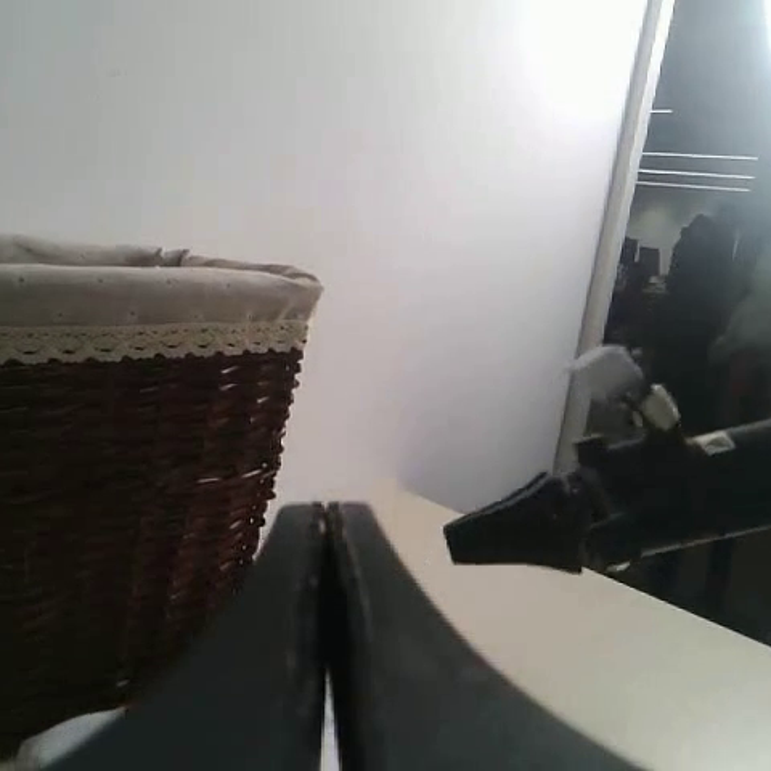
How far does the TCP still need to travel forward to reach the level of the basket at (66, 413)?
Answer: 14.8 inches
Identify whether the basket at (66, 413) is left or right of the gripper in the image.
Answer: Left
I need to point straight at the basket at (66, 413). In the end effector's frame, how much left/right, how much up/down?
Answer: Left by 6.6 inches; down by 6.0 inches
